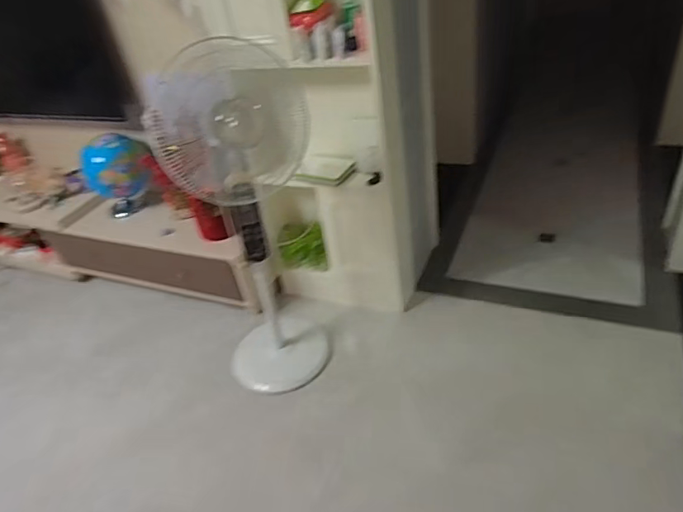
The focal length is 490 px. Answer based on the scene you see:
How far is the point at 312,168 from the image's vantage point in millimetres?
1945

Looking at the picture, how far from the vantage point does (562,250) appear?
2.333m

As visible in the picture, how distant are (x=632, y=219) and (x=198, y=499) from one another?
221.8 cm

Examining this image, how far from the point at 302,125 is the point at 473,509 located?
4.150 ft

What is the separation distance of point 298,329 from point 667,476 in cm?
130.7

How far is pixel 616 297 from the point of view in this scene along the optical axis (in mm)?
2044

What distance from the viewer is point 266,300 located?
6.203 feet

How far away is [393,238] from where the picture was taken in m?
1.941

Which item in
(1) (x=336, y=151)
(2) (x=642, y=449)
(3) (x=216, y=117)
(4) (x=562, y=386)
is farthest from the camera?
(1) (x=336, y=151)

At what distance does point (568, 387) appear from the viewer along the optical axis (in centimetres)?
169.8

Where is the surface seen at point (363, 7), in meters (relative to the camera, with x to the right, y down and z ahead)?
(0.067, -0.748, 1.471)

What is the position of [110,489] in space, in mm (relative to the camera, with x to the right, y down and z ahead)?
(-722, 728, 1529)

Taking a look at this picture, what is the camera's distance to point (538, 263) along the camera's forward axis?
7.541 feet

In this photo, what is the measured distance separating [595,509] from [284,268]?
145.4 centimetres

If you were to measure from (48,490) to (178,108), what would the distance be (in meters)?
1.236

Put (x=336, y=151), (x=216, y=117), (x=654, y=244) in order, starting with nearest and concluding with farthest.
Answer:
(x=216, y=117) < (x=336, y=151) < (x=654, y=244)

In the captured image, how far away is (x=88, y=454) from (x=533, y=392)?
5.078 feet

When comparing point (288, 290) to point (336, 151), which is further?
point (288, 290)

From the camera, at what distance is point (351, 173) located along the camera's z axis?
6.006 ft

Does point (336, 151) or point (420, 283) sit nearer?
point (336, 151)

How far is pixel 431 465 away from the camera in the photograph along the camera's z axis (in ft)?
5.050

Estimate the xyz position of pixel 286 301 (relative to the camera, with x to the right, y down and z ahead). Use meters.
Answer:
(-0.251, 0.207, 2.216)

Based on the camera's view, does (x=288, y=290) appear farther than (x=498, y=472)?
Yes
